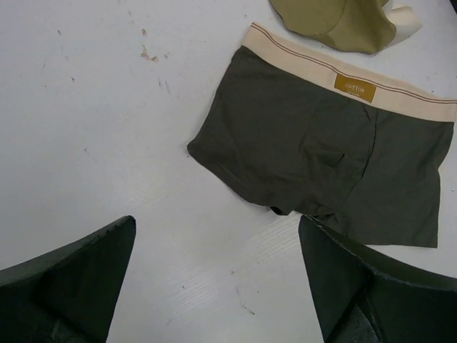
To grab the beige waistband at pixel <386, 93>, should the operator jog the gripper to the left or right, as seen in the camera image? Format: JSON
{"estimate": "right"}

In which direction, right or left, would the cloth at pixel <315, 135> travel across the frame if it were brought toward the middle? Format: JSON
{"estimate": "left"}

